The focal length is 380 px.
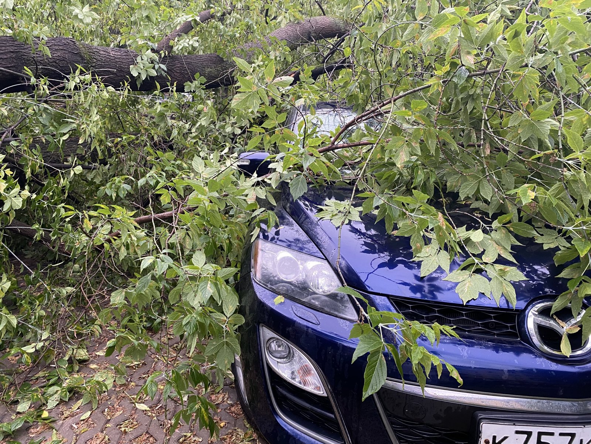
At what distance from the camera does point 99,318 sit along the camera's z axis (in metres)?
1.78

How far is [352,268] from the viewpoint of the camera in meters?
1.34

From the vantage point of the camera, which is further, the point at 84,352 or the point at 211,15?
the point at 211,15

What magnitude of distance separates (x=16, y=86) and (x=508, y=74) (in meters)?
3.07

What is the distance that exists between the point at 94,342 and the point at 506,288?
8.31ft

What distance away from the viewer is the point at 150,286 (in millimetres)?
1614

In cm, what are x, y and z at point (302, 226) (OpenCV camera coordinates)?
(3, 2, 158)

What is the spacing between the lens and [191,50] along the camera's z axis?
3537 mm

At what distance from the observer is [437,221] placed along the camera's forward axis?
1179 millimetres

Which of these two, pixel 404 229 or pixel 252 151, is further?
pixel 252 151

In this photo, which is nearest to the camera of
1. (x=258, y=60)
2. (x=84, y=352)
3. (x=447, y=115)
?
(x=447, y=115)

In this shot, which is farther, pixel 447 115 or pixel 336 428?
pixel 447 115

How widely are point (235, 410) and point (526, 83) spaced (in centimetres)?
195

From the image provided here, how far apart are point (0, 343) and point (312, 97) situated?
2.28 meters

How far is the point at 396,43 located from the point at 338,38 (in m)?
2.55

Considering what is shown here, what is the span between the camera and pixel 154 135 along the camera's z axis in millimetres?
3070

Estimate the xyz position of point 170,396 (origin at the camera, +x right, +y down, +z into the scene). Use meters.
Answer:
(-0.59, 0.81, 1.77)

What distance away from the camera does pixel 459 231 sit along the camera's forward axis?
131cm

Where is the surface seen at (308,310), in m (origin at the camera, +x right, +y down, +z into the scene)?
(0.05, 0.31, 1.32)

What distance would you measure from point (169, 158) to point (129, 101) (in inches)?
35.3

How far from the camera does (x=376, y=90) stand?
2240 millimetres

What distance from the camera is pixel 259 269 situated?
1.48 metres

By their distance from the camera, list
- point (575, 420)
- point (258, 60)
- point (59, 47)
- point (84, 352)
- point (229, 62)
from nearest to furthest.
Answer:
point (575, 420) < point (84, 352) < point (59, 47) < point (258, 60) < point (229, 62)
